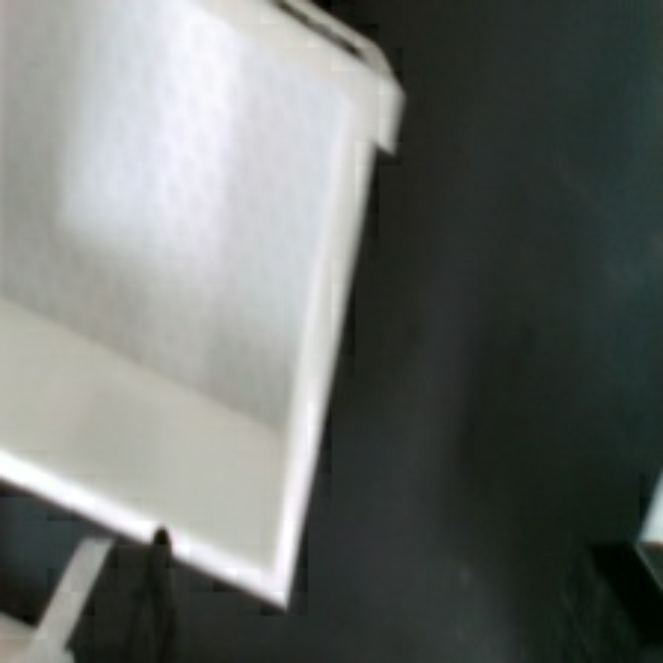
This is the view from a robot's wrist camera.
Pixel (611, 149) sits 15 centimetres from the camera.
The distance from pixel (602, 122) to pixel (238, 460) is 13 centimetres.
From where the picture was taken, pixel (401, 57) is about 14 centimetres away.
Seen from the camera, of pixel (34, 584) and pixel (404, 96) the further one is pixel (34, 584).
